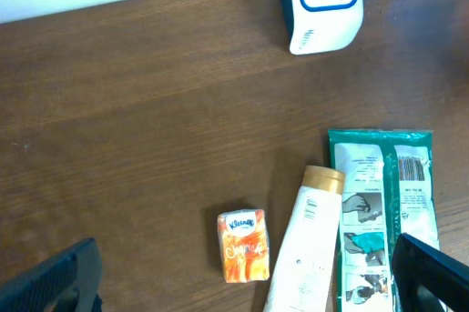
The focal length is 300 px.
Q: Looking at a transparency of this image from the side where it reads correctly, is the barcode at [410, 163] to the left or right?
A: right
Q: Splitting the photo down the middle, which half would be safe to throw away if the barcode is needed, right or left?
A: left
